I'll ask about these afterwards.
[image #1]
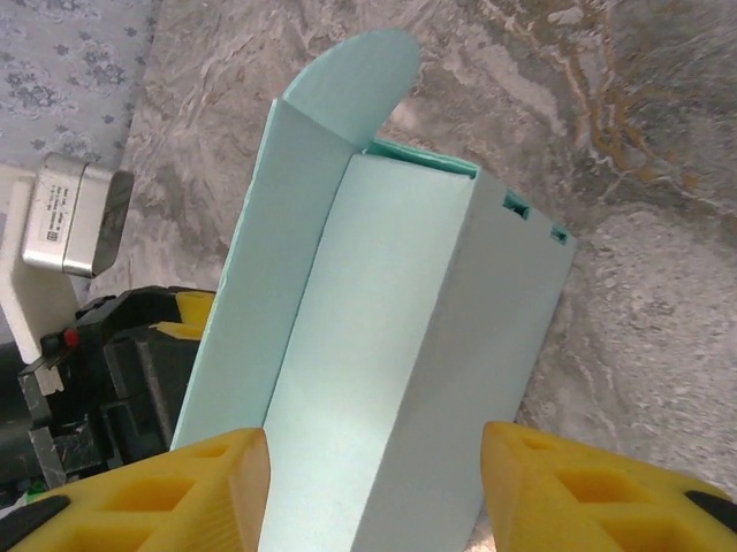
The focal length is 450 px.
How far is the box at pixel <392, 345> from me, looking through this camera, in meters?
0.123m.
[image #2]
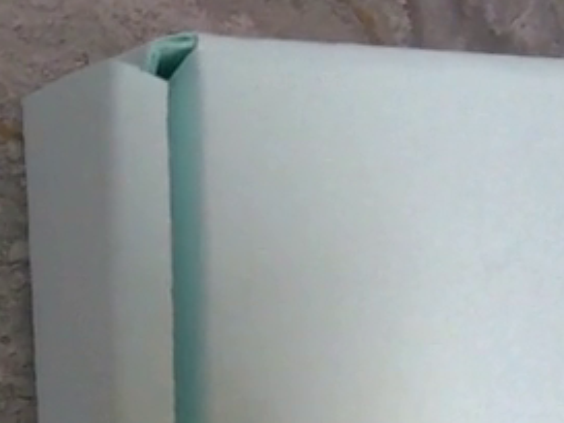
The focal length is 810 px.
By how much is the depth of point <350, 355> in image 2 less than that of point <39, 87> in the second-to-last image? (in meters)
0.426m.
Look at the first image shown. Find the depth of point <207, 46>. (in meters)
0.447m.
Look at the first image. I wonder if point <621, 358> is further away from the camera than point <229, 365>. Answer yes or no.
Yes.
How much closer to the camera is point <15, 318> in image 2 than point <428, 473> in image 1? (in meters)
0.037m.
